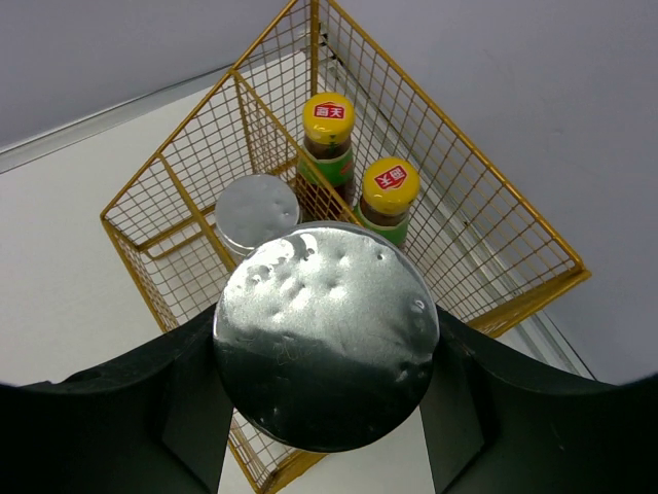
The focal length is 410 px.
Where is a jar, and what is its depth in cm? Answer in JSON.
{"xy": [392, 182], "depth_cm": 23.1}
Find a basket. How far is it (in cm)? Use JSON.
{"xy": [495, 262], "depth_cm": 49.3}
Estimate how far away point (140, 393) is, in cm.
6.9
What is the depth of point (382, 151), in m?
0.525
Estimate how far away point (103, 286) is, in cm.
43.3
